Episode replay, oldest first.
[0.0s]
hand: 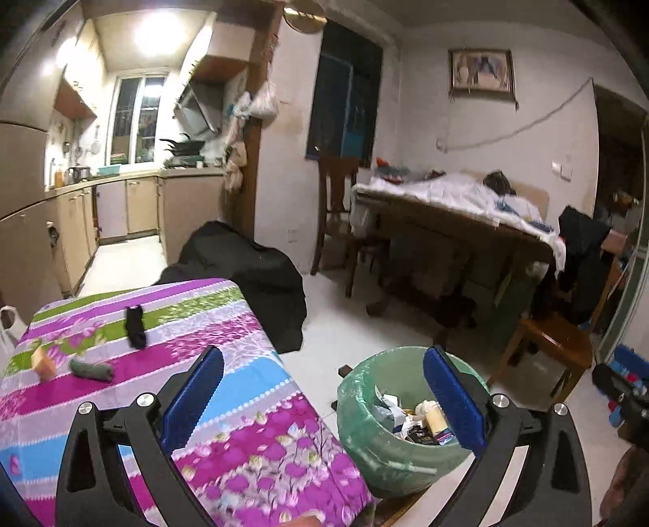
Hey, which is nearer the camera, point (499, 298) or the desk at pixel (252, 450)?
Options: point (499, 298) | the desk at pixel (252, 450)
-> the desk at pixel (252, 450)
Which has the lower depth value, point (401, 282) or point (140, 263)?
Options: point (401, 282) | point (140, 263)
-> point (401, 282)
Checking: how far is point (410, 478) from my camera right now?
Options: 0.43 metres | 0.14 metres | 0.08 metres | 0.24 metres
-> 0.24 metres
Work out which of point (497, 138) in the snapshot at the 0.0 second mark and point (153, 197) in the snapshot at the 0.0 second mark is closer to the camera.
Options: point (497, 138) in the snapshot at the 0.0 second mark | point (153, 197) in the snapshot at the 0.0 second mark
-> point (497, 138) in the snapshot at the 0.0 second mark
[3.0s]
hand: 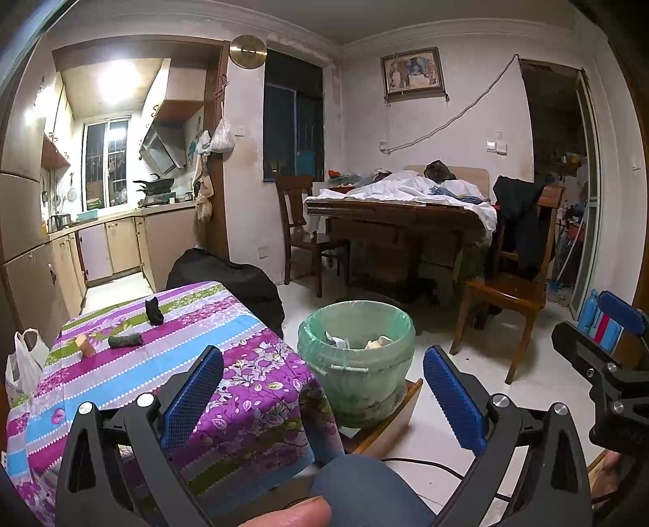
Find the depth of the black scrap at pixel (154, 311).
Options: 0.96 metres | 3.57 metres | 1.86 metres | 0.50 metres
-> 0.50 metres
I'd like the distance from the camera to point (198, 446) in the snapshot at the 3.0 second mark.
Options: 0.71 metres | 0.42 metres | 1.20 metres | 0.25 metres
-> 0.25 metres
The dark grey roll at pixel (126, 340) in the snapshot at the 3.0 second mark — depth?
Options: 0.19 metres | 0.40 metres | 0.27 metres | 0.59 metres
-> 0.40 metres
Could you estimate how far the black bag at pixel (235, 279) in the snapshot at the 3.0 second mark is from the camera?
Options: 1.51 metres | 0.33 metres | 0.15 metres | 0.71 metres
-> 1.51 metres
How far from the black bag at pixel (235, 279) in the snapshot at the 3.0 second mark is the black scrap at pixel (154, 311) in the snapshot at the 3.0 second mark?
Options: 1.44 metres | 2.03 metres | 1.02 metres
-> 1.02 metres
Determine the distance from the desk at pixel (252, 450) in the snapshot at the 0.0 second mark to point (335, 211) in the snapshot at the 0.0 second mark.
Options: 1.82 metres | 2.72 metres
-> 1.82 metres
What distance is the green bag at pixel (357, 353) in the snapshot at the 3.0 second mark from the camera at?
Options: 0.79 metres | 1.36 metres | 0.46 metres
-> 0.46 metres
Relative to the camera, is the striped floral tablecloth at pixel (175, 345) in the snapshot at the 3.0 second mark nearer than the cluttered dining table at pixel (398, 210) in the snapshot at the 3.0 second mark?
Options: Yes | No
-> Yes
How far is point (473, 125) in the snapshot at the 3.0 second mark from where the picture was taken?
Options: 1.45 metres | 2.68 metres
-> 1.45 metres
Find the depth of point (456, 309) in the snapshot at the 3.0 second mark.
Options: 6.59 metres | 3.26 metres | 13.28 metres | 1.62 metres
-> 1.62 metres
